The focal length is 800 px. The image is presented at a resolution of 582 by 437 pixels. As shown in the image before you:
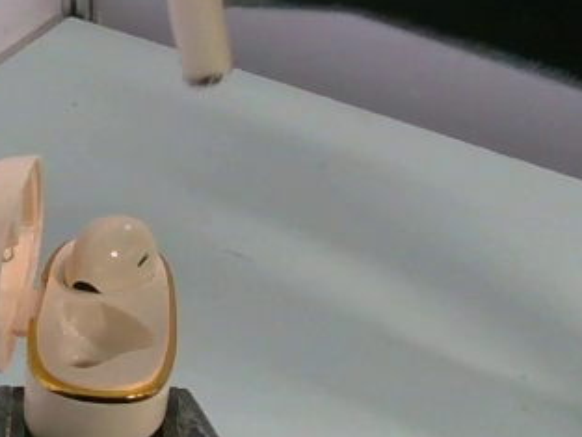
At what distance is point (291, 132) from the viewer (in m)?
0.734

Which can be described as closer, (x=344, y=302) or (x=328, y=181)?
(x=344, y=302)

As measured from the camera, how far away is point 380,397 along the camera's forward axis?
0.520m

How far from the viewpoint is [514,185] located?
72.4cm

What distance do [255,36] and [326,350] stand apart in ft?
1.310

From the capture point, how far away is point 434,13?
0.401 feet

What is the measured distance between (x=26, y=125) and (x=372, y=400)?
0.381m

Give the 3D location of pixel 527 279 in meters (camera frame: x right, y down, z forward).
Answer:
(0.167, 0.047, 0.632)

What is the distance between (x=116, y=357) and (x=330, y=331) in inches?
17.80

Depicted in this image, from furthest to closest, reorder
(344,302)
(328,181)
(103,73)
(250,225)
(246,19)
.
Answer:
(246,19)
(103,73)
(328,181)
(250,225)
(344,302)

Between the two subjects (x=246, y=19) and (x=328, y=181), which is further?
(x=246, y=19)

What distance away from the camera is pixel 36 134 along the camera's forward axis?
2.215ft

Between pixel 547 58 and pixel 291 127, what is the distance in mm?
612

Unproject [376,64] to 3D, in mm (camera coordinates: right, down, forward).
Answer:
(74, -142, 805)

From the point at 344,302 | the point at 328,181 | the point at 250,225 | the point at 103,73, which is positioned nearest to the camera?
the point at 344,302

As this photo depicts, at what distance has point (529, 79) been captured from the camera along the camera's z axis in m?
0.767

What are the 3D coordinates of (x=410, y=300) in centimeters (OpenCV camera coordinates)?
(8.0, 5.9, 59.4)

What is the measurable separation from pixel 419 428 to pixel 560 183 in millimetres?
310

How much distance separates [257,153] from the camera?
0.704 metres

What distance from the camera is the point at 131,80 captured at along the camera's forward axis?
2.503ft

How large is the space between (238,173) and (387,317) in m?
0.181

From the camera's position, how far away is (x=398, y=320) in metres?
0.576

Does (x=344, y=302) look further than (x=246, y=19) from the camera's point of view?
No
